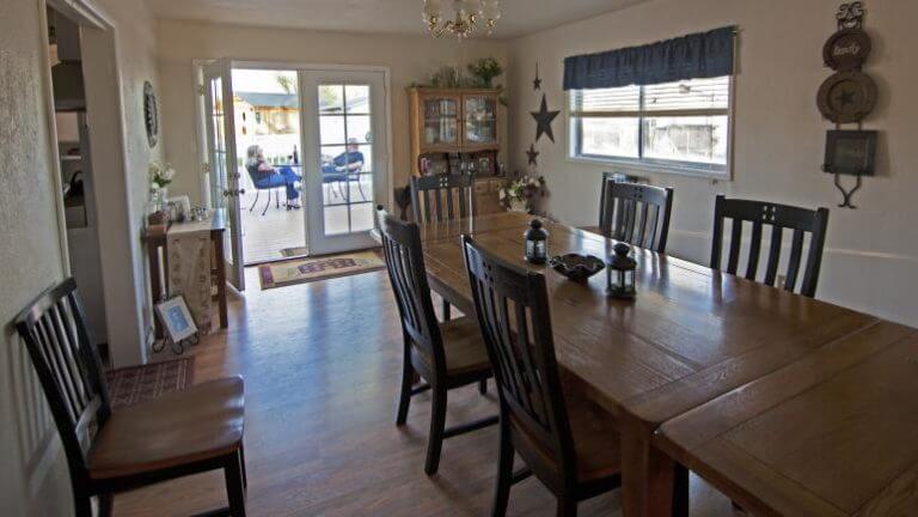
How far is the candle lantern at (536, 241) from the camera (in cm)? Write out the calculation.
Edges: (536, 217), (536, 265)
Actual span ≈ 20.9 cm
Apparent span = 265 − 217 = 48 px
Focal length ≈ 600 px
Distance = focal length × actual span / apparent span = 600 × 20.9 / 48 = 261.2 cm
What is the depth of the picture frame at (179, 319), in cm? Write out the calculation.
Edges: (167, 298), (186, 340)
Actual span ≈ 29.0 cm
Apparent span = √((186 − 167)² + (340 − 298)²) = 46 px
Distance = focal length × actual span / apparent span = 600 × 29.0 / 46 = 378.3 cm
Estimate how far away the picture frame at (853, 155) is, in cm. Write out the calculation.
Edges: (824, 152), (877, 152)
Actual span ≈ 31.0 cm
Apparent span = 877 − 824 = 53 px
Distance = focal length × actual span / apparent span = 600 × 31.0 / 53 = 350.9 cm
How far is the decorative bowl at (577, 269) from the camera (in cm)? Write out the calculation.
Edges: (549, 261), (604, 267)
Actual span ≈ 22.4 cm
Apparent span = √((604 − 549)² + (267 − 261)²) = 55 px
Distance = focal length × actual span / apparent span = 600 × 22.4 / 55 = 244.4 cm
